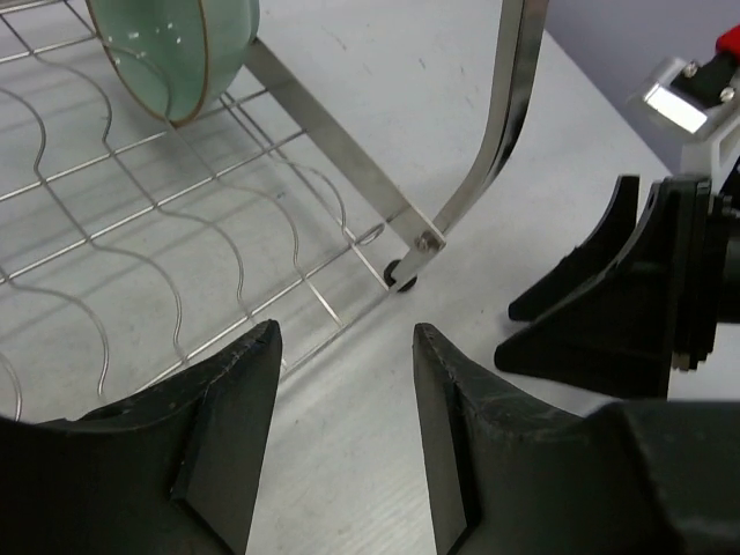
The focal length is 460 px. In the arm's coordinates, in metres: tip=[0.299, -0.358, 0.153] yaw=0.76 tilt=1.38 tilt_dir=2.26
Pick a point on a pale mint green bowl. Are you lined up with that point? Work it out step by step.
Pale mint green bowl: pixel (150, 31)
Spot straight below the gripper: (276, 415)
Offset right in the image ≈ -0.111 m
Offset up in the image ≈ 0.219 m
Image right, in the arm's axes = (cos(yaw), sin(yaw)) = (cos(0.76), sin(0.76)) = (0.725, 0.689)
Image up, in the arm's axes = (-sin(yaw), cos(yaw)) = (-0.689, 0.725)
Move = offset right × image right + offset up × image up = -0.111 × (0.725, 0.689) + 0.219 × (-0.689, 0.725) = (-0.231, 0.082) m
Target = tip + move = (0.299, -0.358) + (-0.231, 0.082) = (0.068, -0.276) m
Distance to move = √((-0.231)² + 0.082²) = 0.245 m
Lined up (within 0.02 m)? 0.245 ≥ 0.02, so no
